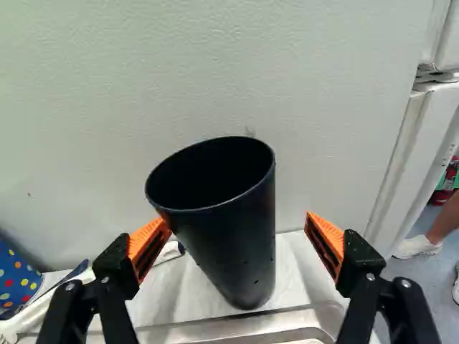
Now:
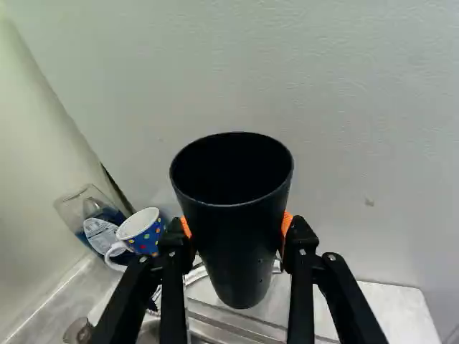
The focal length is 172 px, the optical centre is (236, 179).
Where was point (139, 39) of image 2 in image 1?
out of view
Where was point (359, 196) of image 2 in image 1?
[238, 125]
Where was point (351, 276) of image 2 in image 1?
on the gripper
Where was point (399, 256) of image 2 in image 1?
[294, 197]
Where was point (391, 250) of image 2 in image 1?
[285, 191]
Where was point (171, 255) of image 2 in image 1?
on the gripper
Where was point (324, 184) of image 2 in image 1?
[194, 114]
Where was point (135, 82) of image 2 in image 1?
out of view
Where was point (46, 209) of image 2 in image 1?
out of view
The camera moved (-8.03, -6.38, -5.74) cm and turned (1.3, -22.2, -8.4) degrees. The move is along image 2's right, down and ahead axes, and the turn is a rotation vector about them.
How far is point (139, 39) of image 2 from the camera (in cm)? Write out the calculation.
Same point in image 1: out of view, so can't triangulate
Depth ≈ 20.4 cm
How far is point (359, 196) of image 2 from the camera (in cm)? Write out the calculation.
Same point in image 1: (238, 125)
Lens distortion: small
Without the rotation = (238, 125) rotated by (-1.3, 22.2, 8.4) degrees = (317, 131)
Disparity in y = 131 − 196 = -65 px
Pixels from centre = 131 − 179 = -48 px
Depth = (focal length × move down − pixels from centre × move ahead) / disparity = (172 × (-6.38) − (-48) × (-5.74)) / (-65) = (-1097.36 − 275.52) / (-65) = -1372.88 / (-65) = 21.1 cm
